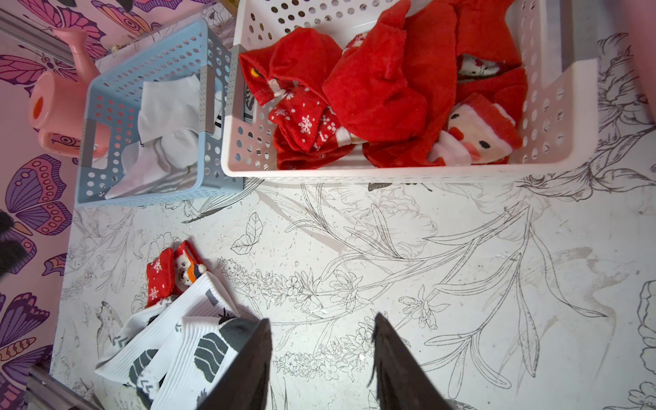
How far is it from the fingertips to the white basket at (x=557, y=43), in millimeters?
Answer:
About 236 mm.
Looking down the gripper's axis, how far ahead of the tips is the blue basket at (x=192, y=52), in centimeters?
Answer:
Still 33.1 cm.
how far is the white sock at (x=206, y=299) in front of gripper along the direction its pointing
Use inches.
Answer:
That'd be 6.7 in.
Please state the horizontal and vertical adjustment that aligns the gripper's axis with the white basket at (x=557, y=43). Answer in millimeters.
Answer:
Move the gripper 164 mm to the right and 108 mm up.
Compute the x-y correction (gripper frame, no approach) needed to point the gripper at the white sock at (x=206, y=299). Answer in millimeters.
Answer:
The in-plane displacement from the gripper axis to the white sock at (x=206, y=299) amounts to 166 mm to the left and 175 mm down.
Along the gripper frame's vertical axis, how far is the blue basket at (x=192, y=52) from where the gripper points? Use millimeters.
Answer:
In the gripper frame, the vertical correction needed to align with the blue basket at (x=192, y=52) is 119 mm up.
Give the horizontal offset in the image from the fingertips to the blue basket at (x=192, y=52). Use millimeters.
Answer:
Around 194 mm to the left.
